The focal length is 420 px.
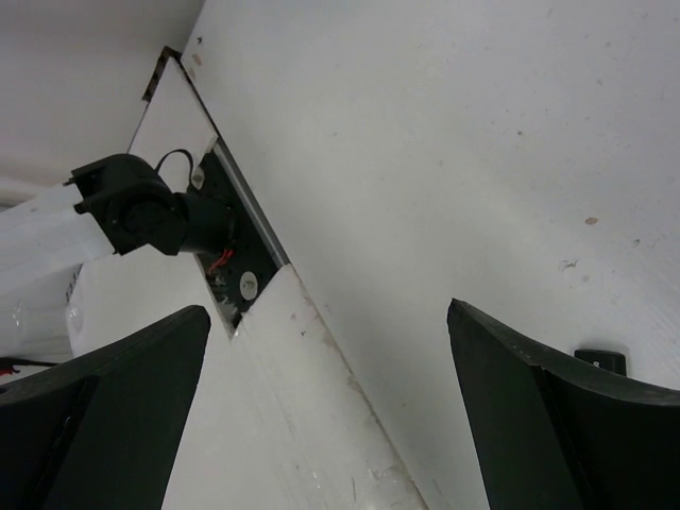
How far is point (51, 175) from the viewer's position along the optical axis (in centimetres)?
67.1

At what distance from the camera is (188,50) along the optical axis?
56.8 centimetres

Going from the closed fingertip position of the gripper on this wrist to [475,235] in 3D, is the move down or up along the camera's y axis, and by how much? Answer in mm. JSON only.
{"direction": "up", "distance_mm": 34}

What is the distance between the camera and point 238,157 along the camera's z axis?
474 mm

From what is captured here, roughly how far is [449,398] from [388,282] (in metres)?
0.096

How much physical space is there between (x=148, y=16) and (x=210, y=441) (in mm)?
558

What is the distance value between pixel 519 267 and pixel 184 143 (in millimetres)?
467

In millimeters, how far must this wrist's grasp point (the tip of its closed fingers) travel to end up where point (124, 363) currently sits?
71

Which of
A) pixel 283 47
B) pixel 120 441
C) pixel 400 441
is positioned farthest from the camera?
pixel 283 47

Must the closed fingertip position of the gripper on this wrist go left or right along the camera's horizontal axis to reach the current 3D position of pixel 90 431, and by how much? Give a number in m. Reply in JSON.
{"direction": "left", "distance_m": 0.044}

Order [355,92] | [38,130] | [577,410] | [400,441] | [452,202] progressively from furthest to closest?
[38,130] → [355,92] → [400,441] → [452,202] → [577,410]

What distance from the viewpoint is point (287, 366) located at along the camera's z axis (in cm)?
40.2

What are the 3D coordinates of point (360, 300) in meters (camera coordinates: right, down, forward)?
(0.015, 0.034, 0.345)

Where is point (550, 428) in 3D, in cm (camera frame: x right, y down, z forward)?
(3.9, 3.1, 7.7)

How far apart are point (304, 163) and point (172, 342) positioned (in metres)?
0.303

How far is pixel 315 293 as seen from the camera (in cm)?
38.2

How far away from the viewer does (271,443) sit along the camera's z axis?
41.4 centimetres

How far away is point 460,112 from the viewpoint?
29.1 cm

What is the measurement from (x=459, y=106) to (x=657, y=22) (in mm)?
113

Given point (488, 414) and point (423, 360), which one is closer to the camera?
point (488, 414)

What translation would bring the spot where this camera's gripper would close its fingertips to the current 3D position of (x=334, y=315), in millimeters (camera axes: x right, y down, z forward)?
(-2, 30, 216)

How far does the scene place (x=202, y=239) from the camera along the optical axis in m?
0.433

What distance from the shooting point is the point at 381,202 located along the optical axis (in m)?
0.335

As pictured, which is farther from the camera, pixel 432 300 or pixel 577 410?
pixel 432 300

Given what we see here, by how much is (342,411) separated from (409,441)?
6.7cm

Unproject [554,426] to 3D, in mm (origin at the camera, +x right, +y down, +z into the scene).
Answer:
(38, 31, 75)
